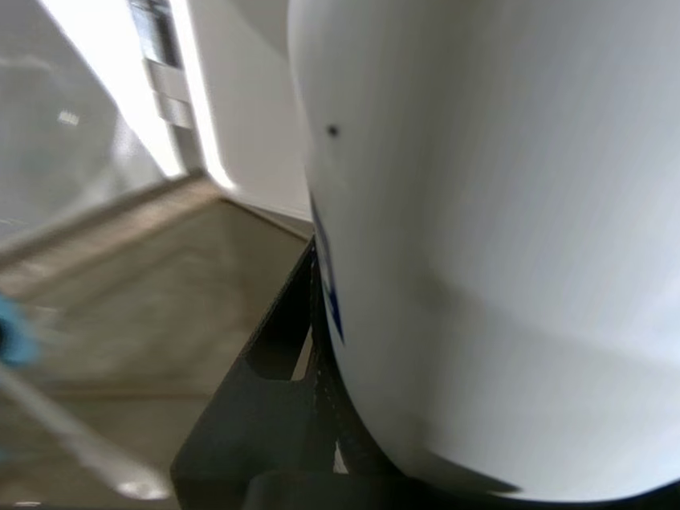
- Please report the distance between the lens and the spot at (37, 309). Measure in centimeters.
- 77.6 cm
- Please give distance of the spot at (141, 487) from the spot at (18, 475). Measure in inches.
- 6.7 in
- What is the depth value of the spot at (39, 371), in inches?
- 32.0 in
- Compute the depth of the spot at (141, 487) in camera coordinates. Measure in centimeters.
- 46.0 cm
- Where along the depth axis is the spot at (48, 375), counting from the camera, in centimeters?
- 82.7 cm
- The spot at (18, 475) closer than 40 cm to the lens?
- no
